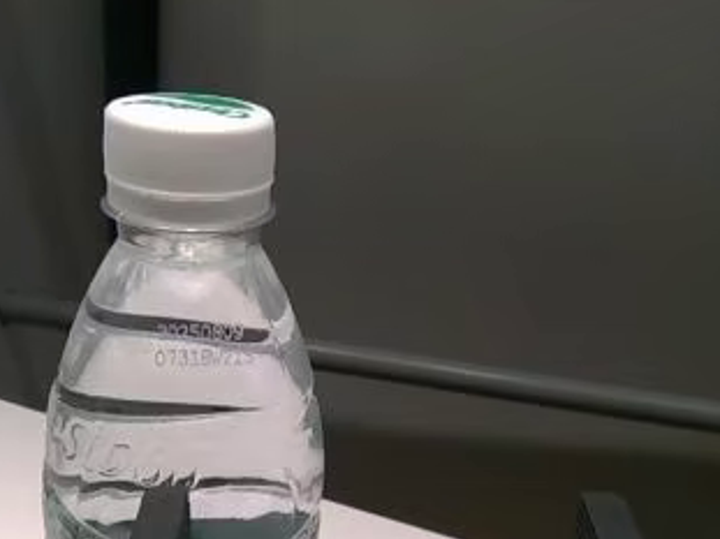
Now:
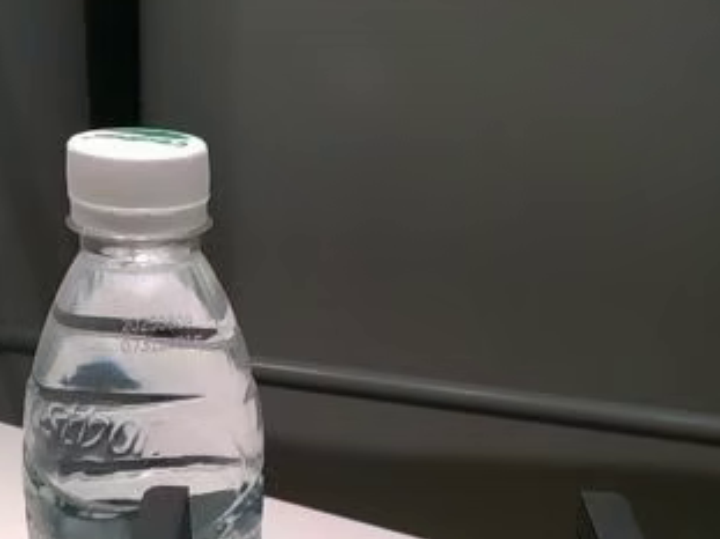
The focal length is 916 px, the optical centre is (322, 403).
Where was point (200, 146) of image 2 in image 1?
[263, 118]
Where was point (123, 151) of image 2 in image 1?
[171, 122]
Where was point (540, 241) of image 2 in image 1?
[573, 218]
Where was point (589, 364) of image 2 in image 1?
[619, 347]
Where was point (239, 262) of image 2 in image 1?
hidden
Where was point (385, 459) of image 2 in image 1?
[403, 439]
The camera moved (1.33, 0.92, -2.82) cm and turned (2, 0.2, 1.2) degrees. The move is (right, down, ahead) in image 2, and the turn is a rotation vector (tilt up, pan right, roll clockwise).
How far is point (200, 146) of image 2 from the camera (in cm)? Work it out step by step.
In image 1: (263, 118)
Lens distortion: small
Corrected for the turn = (263, 118) rotated by (-2, -0.2, -1.2) degrees = (255, 154)
Disparity in x = 255 - 200 = 55 px
Pixels from centre = 255 - 322 = -67 px
Depth = (focal length · move right - pixels from centre · move ahead) / disparity = (916 · 1.33 - (-67) · (-2.82)) / 55 = (1218.28 - 188.94) / 55 = 1029.34 / 55 = 18.7 cm
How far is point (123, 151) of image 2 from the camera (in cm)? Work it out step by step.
In image 1: (171, 122)
Lens distortion: small
Corrected for the turn = (171, 122) rotated by (-2, -0.2, -1.2) degrees = (164, 160)
Disparity in x = 164 - 123 = 41 px
Pixels from centre = 164 - 322 = -158 px
Depth = (focal length · move right - pixels from centre · move ahead) / disparity = (916 · 1.33 - (-158) · (-2.82)) / 41 = (1218.28 - 445.56) / 41 = 772.72 / 41 = 18.8 cm
